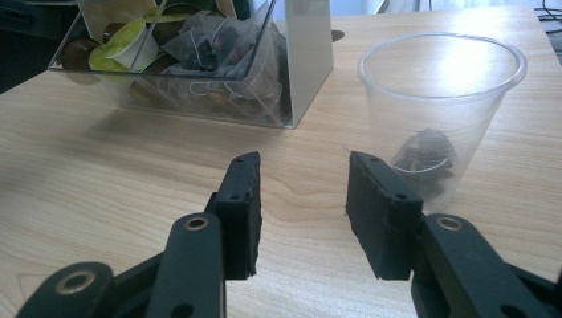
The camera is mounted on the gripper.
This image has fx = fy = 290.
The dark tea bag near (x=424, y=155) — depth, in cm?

14.8

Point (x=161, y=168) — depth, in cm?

27.0

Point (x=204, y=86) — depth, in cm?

24.3

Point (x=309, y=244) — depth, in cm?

18.4

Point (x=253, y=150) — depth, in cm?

26.4

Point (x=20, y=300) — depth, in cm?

19.5

